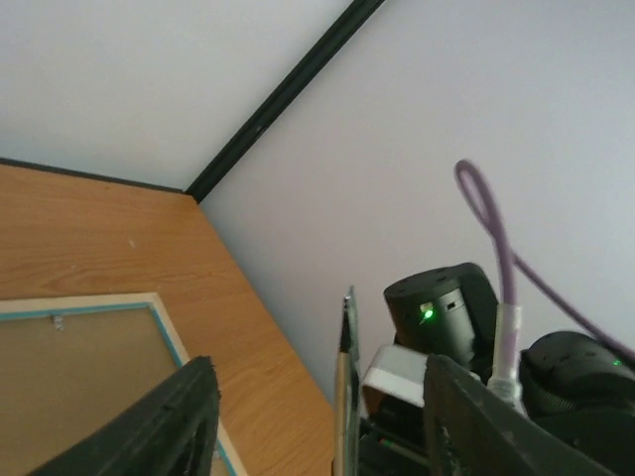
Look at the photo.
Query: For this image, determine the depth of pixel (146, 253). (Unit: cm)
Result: About 57.6 cm
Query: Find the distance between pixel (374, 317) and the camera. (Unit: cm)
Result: About 67.8 cm
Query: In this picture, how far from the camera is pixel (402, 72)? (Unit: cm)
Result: About 67.6 cm
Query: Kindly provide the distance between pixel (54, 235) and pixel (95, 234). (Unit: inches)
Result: About 2.3 in
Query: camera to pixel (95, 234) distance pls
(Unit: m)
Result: About 0.526 m
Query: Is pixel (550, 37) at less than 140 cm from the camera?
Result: Yes
